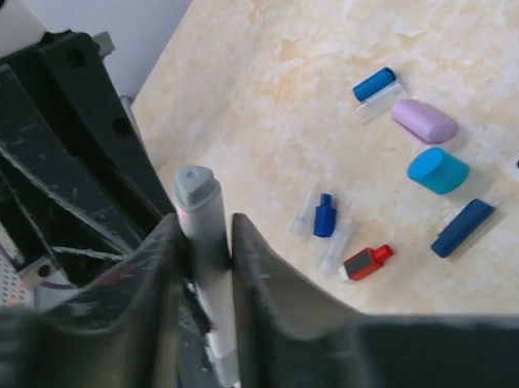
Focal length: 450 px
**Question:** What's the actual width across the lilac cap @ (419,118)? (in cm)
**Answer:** 2.2 cm

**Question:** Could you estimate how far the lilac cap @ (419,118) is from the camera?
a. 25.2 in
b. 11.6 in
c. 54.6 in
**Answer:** b.

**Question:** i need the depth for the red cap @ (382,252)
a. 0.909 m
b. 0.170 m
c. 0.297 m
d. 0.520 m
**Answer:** c.

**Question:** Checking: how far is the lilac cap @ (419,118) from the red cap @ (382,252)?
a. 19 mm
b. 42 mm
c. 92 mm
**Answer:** c.

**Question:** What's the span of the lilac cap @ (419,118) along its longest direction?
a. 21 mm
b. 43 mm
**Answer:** b.

